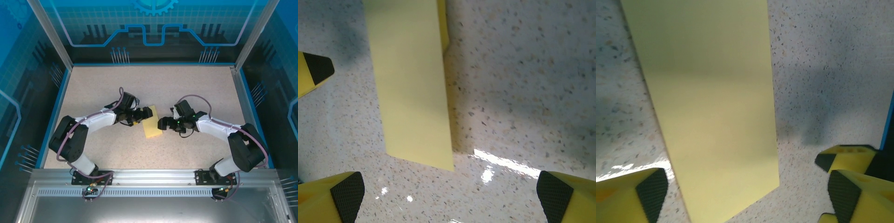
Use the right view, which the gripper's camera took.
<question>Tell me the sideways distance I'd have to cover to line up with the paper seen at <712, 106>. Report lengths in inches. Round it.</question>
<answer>left: 1</answer>
